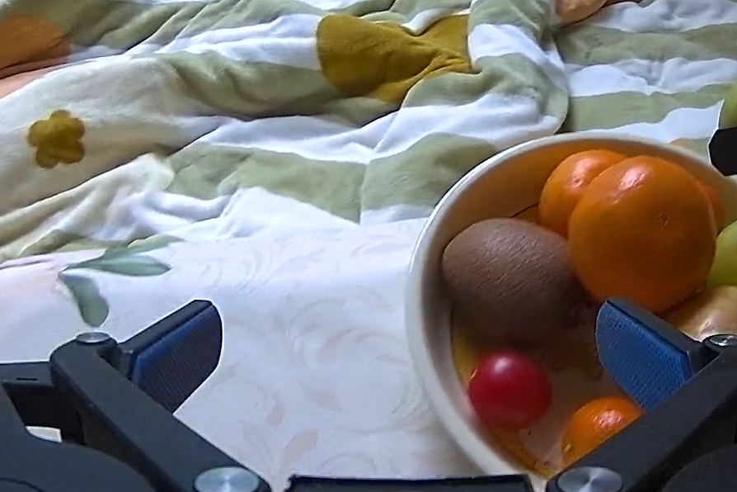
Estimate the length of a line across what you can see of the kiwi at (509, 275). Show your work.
Real span: about 5.6 cm
Edge pixels: (486, 220), (539, 346)
Span in the image = sqrt((539 - 486)^2 + (346 - 220)^2) = 137 px
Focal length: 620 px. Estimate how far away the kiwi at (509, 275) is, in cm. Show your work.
Distance = focal length * real span / span in the image = 620 * 5.6 / 137 = 25.3 cm
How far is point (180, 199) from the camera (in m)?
0.546
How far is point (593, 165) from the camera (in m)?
0.265
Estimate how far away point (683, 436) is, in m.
0.069
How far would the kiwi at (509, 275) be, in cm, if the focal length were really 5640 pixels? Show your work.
Distance = focal length * real span / span in the image = 5640 * 5.6 / 137 = 230.5 cm
